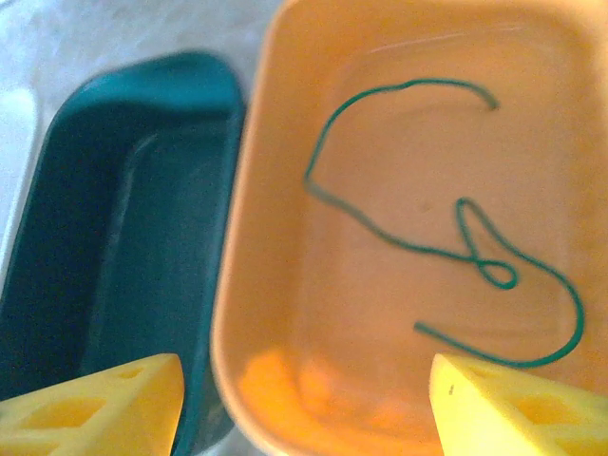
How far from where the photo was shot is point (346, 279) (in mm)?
214

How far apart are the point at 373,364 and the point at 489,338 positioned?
0.192 ft

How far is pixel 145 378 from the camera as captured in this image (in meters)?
0.076

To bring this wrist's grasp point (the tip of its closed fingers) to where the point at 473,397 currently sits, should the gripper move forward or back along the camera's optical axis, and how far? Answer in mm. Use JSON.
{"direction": "back", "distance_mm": 21}

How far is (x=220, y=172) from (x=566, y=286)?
21.8cm

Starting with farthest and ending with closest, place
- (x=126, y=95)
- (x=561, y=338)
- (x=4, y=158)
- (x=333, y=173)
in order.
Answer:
(x=4, y=158) > (x=126, y=95) > (x=333, y=173) > (x=561, y=338)

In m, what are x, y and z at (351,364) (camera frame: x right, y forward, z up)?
(0.026, 0.201, -0.071)

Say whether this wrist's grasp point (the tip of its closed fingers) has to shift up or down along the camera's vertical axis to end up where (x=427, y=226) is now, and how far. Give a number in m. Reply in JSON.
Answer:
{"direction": "up", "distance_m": 0.038}

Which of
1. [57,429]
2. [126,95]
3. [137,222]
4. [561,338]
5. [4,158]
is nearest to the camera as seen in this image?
[57,429]

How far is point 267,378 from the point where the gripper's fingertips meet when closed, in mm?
96

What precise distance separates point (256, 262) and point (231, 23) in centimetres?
22.9

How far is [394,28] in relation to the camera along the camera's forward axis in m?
0.227

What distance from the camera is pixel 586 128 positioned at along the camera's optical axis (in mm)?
184

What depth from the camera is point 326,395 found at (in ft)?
0.655

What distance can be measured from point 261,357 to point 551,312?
0.139 m

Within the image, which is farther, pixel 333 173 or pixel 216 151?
pixel 216 151

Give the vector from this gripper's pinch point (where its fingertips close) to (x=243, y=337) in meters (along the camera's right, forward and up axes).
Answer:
(-0.029, 0.083, -0.015)

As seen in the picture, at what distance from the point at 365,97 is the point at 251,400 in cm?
18.7

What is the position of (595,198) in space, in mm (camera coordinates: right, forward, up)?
(138, 176, 16)

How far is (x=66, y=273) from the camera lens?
0.872 ft

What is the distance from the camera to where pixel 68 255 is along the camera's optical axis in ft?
0.880

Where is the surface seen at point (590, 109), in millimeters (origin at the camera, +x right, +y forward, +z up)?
(143, 185, 61)

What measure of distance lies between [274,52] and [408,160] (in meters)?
0.096

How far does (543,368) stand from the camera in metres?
0.168

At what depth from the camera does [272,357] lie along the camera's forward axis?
7.59 inches

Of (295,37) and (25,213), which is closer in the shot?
(295,37)

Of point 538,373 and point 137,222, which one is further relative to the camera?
point 137,222
